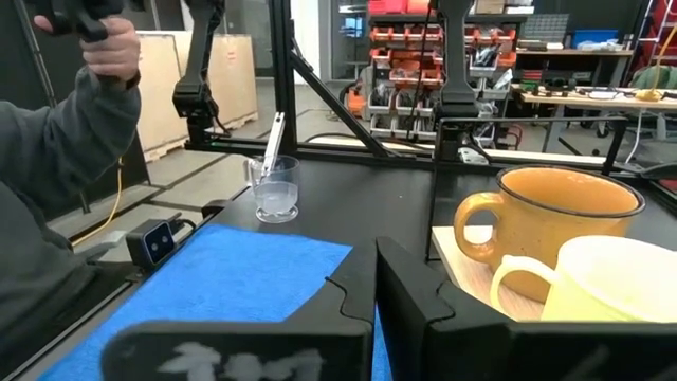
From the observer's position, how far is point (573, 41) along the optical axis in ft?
11.074

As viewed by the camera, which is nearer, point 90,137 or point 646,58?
point 90,137

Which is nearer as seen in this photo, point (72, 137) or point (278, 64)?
point (72, 137)

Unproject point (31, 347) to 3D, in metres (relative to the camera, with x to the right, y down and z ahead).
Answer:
(-0.338, 0.172, 0.368)

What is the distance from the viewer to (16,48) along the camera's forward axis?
6.205ft

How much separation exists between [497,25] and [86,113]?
81.07 inches

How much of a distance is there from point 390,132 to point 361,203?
1.680 m

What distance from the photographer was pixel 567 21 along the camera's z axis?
3343mm

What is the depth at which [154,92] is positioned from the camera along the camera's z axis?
2.713 m

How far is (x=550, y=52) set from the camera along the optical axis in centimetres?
323.8

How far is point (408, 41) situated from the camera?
2.048 metres

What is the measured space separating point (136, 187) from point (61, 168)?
2.126 meters

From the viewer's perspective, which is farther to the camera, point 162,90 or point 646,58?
point 646,58

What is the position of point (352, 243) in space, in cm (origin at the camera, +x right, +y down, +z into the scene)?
(1.8, 7.3, 46.8)

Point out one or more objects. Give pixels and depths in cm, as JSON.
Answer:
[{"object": "amber mug", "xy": [550, 229], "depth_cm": 27.3}]

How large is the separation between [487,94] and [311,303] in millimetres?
2170

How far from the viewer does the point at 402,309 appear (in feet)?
0.235

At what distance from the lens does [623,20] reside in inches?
128.96
